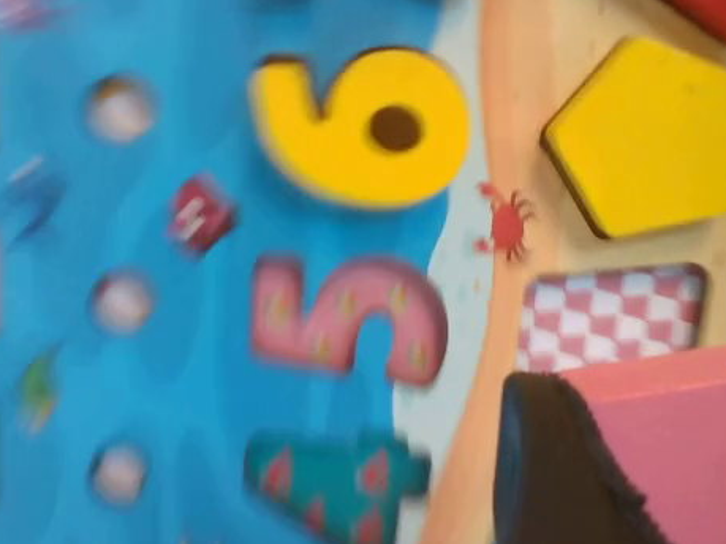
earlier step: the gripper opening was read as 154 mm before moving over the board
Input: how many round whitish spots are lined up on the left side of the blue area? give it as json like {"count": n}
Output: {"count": 3}
Input: the spot at pixel 630,449 vs the spot at pixel 438,381, which is further away
Output: the spot at pixel 438,381
Input: Which of the spot at pixel 723,457 and the yellow pentagon seen at 655,135 is at the greater distance from the camera?
Output: the yellow pentagon seen at 655,135
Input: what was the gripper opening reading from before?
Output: the gripper opening was 154 mm.
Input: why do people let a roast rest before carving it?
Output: resting helps the meat hold onto its juices when you cut it.
Input: Checking: how far is the spot at pixel 317,426 from my camera right now? A rough figure will do.
Output: roughly 195 mm
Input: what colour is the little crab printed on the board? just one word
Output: red
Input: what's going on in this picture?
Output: it's a close-up of a sea-and-beach themed children's puzzle board with chunky number pieces, a few shape pieces, and part of the gripper at the lower right.
Input: I want to know how far the spot at pixel 339,102 is from the yellow pentagon seen at 655,135. A rough figure will do.
Output: roughly 56 mm
